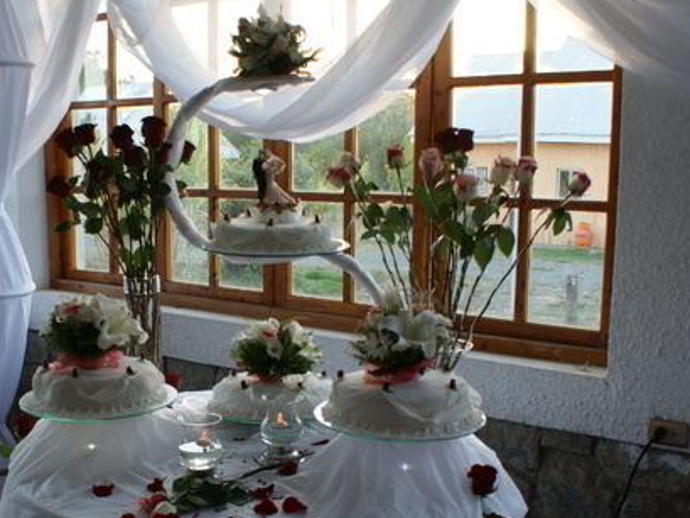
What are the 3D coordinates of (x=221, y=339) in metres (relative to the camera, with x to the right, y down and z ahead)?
(-0.46, 0.30, 2.99)

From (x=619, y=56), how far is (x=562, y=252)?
62 cm

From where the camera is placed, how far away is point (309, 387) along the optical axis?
6.87 ft

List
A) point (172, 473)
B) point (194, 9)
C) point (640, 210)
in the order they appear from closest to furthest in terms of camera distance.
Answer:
point (172, 473) < point (640, 210) < point (194, 9)

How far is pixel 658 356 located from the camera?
87.7 inches

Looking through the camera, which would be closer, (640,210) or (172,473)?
(172,473)

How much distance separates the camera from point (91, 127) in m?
2.05

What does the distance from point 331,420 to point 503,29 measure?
136cm

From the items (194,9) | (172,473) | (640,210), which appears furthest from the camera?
(194,9)

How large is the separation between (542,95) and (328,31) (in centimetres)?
67

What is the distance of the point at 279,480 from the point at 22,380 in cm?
220

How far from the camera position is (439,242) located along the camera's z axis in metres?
2.05

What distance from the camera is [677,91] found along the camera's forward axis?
2.13 metres

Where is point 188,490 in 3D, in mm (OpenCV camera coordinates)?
(-328, 482, 1689)

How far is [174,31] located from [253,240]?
3.69ft

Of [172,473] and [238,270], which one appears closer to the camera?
[172,473]

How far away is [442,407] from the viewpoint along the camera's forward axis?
1688 mm

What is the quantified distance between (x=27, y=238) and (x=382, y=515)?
256 cm

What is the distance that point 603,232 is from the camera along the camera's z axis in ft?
7.92

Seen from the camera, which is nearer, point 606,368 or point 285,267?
point 606,368

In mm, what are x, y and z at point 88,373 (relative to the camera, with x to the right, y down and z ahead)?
(-587, 263, 1829)

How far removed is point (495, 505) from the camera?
70.2 inches

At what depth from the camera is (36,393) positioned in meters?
1.84
